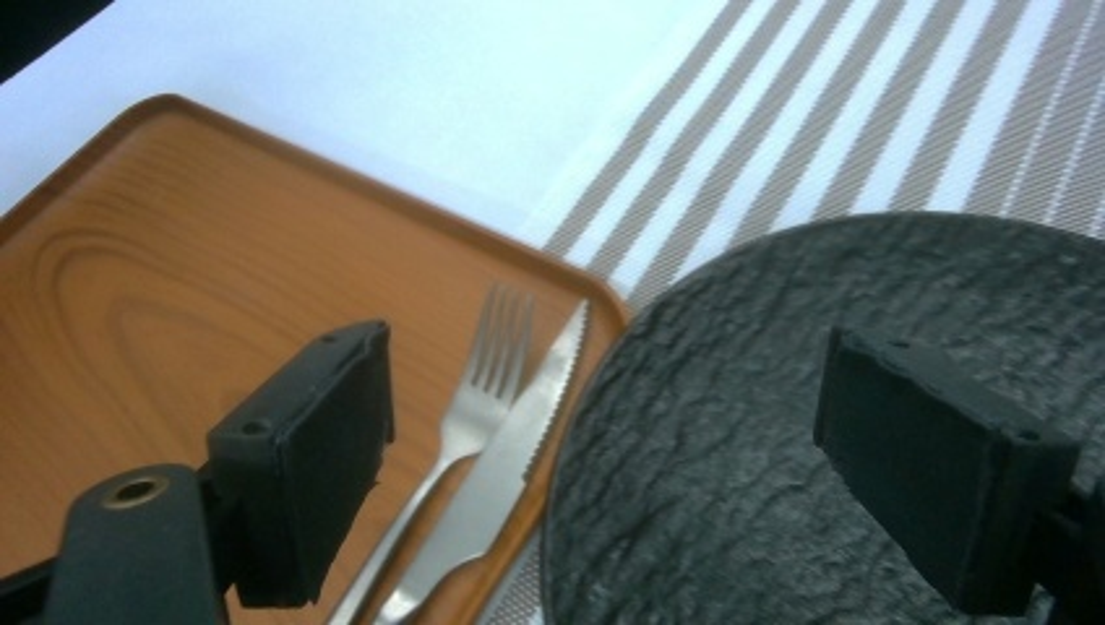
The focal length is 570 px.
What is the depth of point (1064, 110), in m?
0.215
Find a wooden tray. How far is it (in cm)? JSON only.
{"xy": [201, 246], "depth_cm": 29.3}
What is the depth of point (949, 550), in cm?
6.7
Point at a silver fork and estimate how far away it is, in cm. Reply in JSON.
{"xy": [486, 394], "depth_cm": 21.0}
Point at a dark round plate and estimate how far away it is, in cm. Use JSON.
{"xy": [712, 529], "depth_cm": 16.1}
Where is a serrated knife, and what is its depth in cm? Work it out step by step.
Location: (465, 529)
Edge pixels: (479, 461), (523, 489)
Span in the image = sqrt((523 - 479)^2 + (489 - 461)^2) = 52 px
True span ≈ 1.8 cm
Distance = focal length * true span / span in the image = 570 * 1.8 / 52 = 19.7 cm
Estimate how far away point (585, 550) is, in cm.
16.0
